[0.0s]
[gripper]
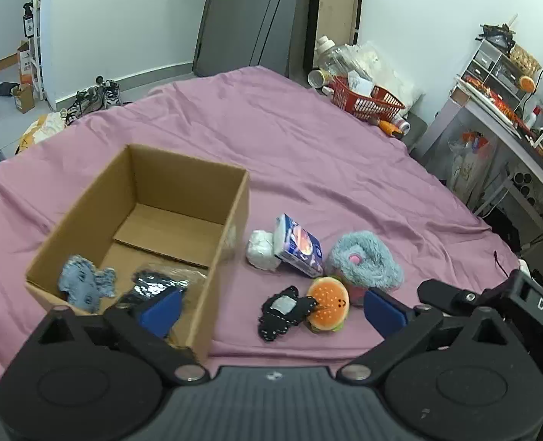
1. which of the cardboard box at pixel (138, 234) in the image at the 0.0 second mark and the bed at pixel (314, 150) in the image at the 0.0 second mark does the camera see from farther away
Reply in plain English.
The bed is further away.
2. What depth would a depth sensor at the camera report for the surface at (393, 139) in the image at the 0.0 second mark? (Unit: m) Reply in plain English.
0.673 m.
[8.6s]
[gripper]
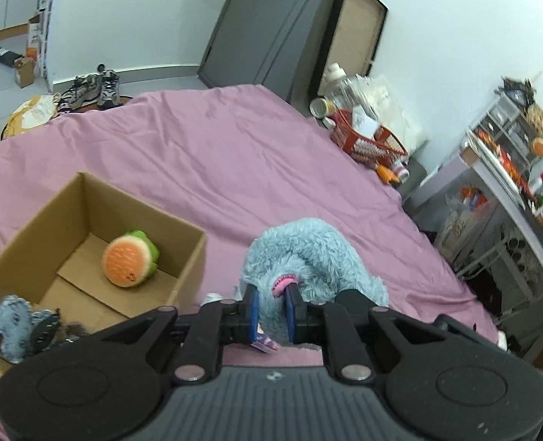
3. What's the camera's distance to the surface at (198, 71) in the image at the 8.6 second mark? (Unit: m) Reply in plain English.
It's roughly 1.510 m from the lens.
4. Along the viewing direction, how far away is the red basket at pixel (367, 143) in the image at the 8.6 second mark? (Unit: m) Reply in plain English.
Looks like 0.640 m.
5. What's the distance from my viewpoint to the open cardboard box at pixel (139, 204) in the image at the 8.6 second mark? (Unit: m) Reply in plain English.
Somewhere near 0.238 m.
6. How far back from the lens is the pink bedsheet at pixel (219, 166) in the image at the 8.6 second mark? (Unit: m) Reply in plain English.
Estimated at 0.438 m.
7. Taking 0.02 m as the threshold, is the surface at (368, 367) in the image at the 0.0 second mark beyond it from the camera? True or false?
true
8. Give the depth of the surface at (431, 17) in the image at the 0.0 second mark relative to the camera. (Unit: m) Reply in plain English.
Estimated at 0.704 m.
